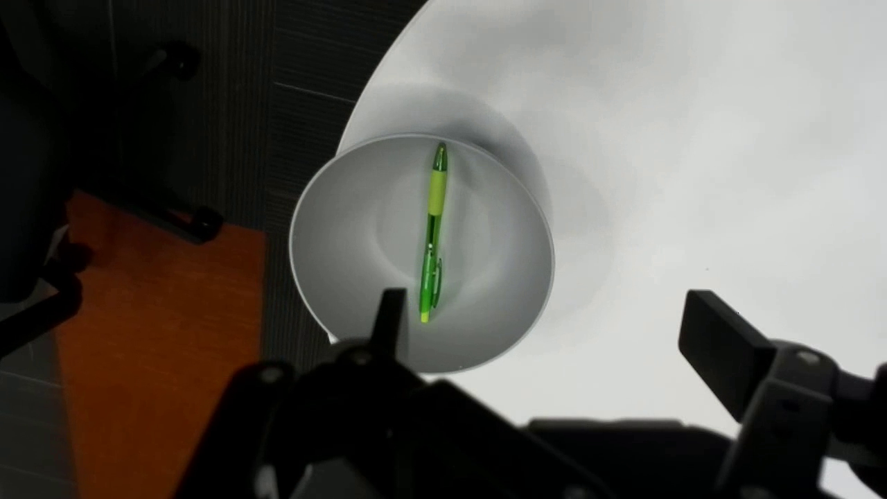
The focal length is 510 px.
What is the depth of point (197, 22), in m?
1.066
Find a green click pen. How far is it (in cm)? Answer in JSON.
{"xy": [432, 264], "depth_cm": 37.7}
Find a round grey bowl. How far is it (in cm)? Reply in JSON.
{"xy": [362, 208], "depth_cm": 37.1}
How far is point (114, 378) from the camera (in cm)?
153.4
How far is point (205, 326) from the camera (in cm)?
140.4
